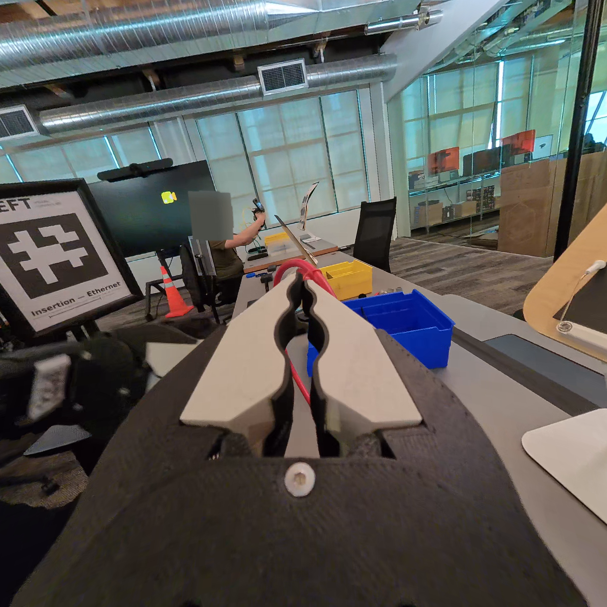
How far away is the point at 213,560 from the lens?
4.0cm

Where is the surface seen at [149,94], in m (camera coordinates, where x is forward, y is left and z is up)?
(3.562, 2.156, 2.930)

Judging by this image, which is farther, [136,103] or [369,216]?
[136,103]

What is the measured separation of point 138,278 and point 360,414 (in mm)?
5648

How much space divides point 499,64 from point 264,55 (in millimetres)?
4167

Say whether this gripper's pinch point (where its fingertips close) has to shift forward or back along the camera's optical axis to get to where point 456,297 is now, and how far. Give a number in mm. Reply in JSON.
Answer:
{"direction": "forward", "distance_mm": 643}

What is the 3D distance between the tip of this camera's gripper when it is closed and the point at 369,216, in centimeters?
183.2

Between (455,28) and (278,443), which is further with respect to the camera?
(455,28)

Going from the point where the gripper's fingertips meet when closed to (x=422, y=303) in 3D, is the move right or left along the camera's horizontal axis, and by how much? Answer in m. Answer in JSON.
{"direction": "right", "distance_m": 0.286}

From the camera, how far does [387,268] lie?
63.30 inches

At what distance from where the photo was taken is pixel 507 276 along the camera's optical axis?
246.8 centimetres

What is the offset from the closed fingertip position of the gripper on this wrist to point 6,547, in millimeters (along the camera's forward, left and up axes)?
(106, 303, -262)

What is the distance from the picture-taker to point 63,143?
4158 mm

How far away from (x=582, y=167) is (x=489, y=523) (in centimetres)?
387.8

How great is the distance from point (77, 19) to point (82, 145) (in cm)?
265.6

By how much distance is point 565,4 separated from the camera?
10.547 ft

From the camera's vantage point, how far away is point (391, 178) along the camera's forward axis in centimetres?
484.3

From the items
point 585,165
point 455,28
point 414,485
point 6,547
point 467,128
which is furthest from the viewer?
point 467,128

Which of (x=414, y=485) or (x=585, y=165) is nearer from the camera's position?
(x=414, y=485)

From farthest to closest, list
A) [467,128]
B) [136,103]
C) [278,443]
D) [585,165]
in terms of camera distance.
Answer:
[467,128], [136,103], [585,165], [278,443]

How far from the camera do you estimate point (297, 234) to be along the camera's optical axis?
4.323 m

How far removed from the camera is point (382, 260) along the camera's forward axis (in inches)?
62.64

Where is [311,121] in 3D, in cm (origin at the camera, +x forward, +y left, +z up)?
(473.4, -15.0, 337.6)

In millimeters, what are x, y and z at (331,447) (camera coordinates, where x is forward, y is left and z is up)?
(398, -44, -225)

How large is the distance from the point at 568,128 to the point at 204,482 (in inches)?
253.61

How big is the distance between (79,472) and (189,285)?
4.601 feet

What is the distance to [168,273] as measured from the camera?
364.3 cm
